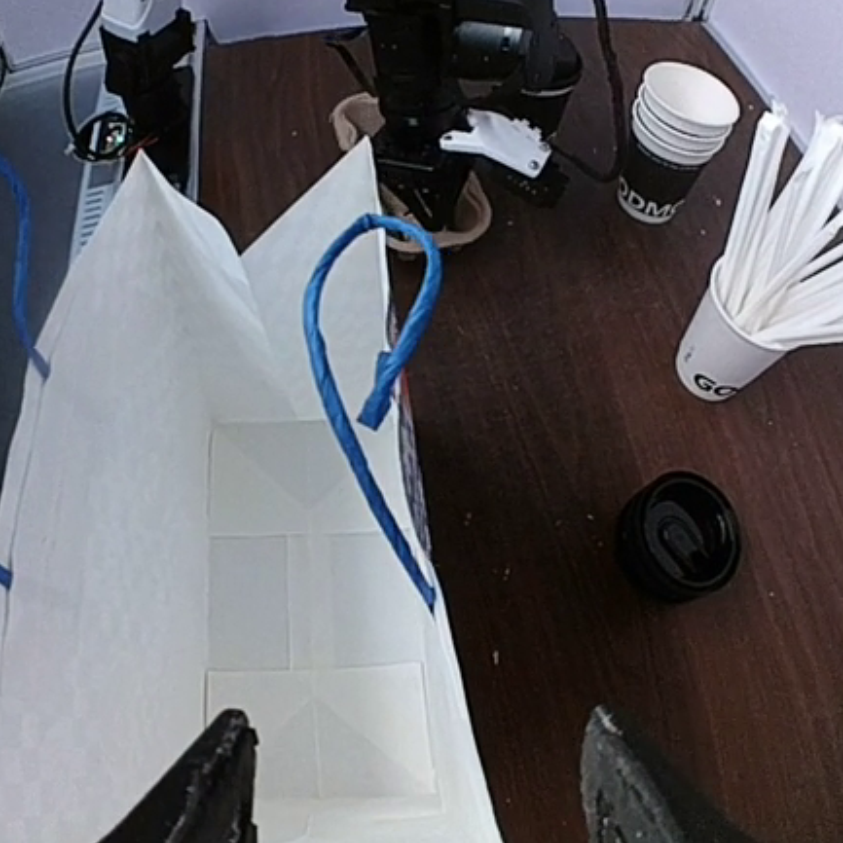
From the end effector fingertips to the black cup at (680, 540) it is 15.4 in.
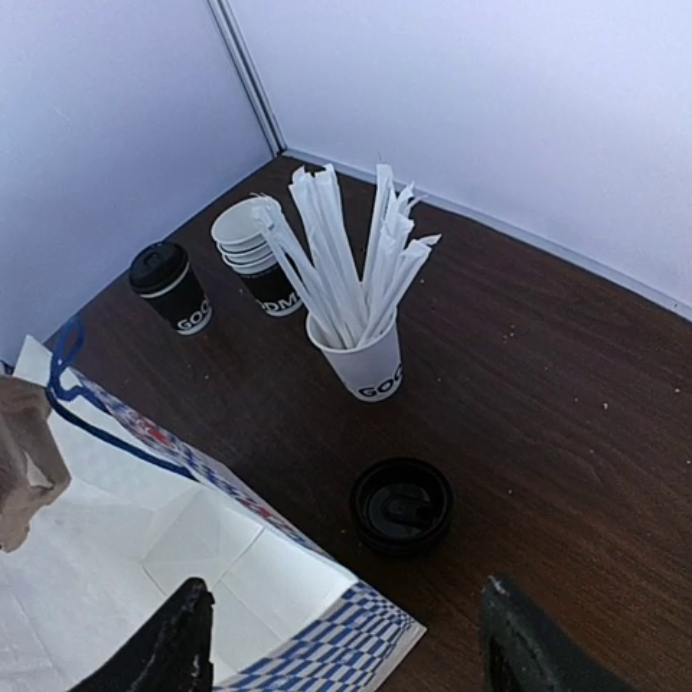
From the end effector fingertips to the black lid at (400, 498) it is 13.6 in.
